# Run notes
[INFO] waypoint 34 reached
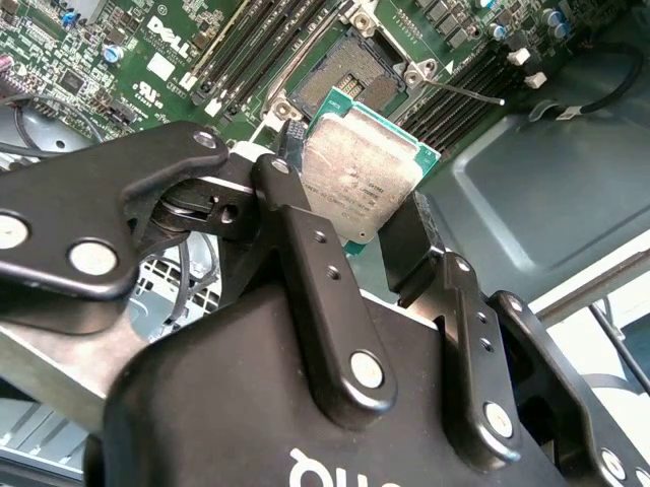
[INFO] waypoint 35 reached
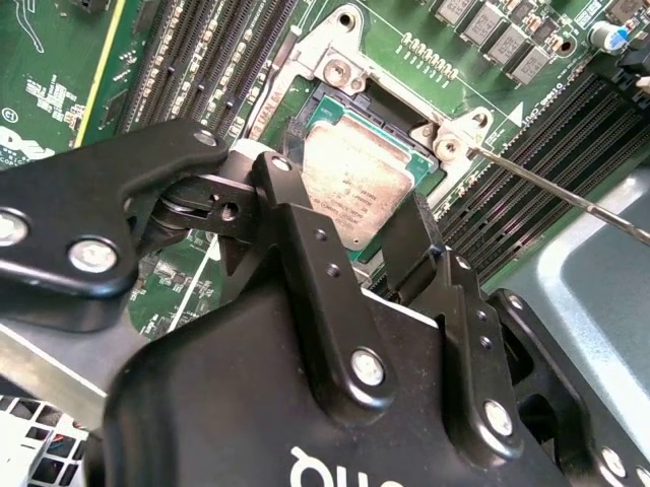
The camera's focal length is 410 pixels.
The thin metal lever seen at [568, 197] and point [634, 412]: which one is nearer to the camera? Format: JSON {"result": "thin metal lever seen at [568, 197]"}
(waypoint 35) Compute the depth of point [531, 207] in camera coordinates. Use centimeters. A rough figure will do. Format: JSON {"result_cm": 16}
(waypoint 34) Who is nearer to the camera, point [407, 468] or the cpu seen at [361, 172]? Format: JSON {"result": "point [407, 468]"}
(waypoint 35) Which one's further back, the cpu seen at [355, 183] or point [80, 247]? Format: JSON {"result": "cpu seen at [355, 183]"}
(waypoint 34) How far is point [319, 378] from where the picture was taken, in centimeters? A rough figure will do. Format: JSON {"result_cm": 6}
